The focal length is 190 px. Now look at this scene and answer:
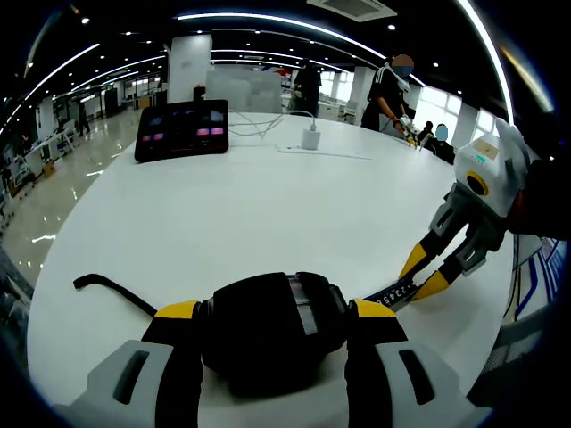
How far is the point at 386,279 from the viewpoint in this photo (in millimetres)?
192

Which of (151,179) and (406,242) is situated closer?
(406,242)

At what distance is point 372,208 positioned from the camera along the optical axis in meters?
0.309

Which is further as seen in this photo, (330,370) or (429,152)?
(429,152)

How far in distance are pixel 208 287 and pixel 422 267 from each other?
9.06 inches

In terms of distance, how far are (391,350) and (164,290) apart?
18.3 cm

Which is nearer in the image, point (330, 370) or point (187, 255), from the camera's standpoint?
point (330, 370)

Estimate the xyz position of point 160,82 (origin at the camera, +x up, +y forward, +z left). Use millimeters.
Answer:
(3270, 2966, 2920)

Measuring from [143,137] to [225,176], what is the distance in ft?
0.835

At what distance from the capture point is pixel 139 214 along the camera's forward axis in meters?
0.217

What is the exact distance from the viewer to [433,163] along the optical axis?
0.868 m

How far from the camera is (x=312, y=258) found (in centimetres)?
20.9

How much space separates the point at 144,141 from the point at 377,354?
1.679ft

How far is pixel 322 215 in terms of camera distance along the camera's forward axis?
27.1 centimetres

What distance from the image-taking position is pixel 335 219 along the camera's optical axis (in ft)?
0.881

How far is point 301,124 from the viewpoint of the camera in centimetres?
79.0

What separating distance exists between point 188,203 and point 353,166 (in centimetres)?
40.5

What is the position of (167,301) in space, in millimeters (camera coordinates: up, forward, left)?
(-78, 138, 104)

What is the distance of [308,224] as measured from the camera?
25.2cm

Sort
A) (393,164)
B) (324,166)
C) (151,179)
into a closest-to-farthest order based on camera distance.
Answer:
(151,179), (324,166), (393,164)

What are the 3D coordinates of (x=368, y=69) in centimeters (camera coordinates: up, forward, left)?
(457.0, 398.6, -268.5)

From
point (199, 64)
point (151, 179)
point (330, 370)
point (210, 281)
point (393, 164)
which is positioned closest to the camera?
point (330, 370)

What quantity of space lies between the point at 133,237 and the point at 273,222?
0.188 metres
